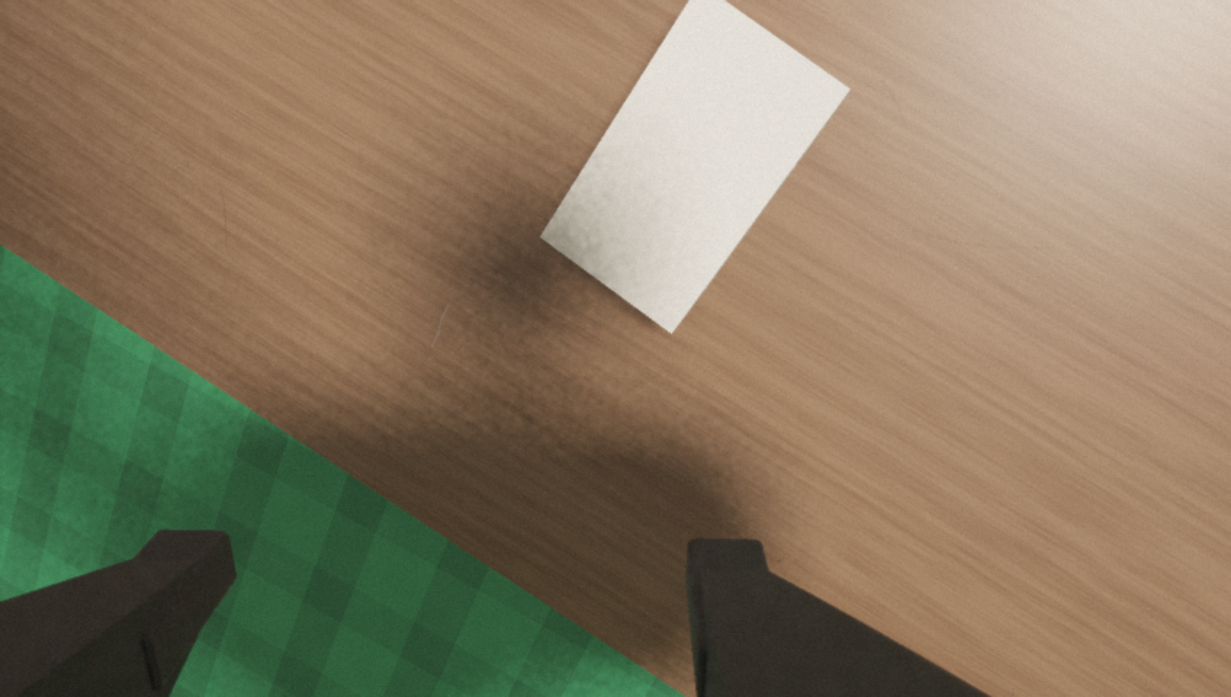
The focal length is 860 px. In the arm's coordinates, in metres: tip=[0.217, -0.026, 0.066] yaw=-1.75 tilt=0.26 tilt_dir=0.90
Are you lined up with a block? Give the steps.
Block: pixel (693, 159)
Where the gripper would land: (603, 393)
Offset right in the image ≈ 0.021 m
Offset up in the image ≈ 0.049 m
Image right, in the arm's axes = (cos(yaw), sin(yaw)) = (cos(-1.75), sin(-1.75)) = (-0.178, -0.984)
Image up, in the arm's axes = (-sin(yaw), cos(yaw)) = (0.984, -0.178)
Move = offset right * image right + offset up * image up = 0.021 * (-0.178, -0.984) + 0.049 * (0.984, -0.178) = (0.044, -0.029) m
Target = tip + move = (0.217, -0.026) + (0.044, -0.029) = (0.261, -0.055) m
Length of the move = sqrt(0.044^2 + (-0.029)^2) = 0.053 m
Lined up (within 0.02 m)? 0.053 >= 0.02, so no
